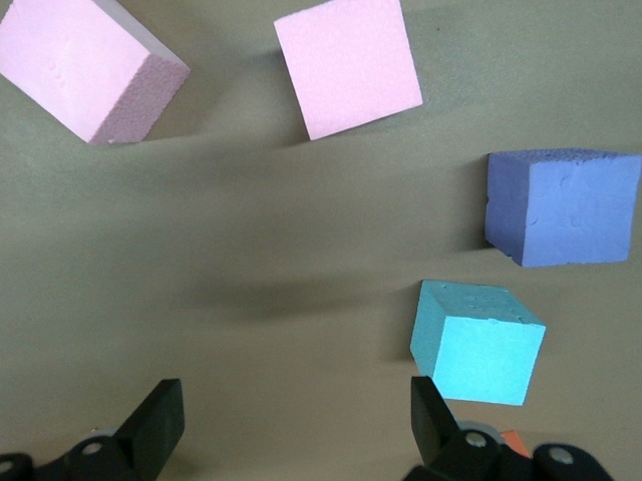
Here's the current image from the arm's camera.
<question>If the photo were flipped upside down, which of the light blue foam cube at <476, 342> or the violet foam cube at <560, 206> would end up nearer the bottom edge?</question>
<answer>The violet foam cube</answer>
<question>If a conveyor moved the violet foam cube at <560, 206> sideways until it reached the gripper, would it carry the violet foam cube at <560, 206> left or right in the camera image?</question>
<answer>Left</answer>
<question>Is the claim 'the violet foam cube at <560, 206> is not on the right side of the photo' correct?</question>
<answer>No</answer>
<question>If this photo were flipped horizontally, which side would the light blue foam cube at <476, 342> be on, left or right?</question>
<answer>Left</answer>
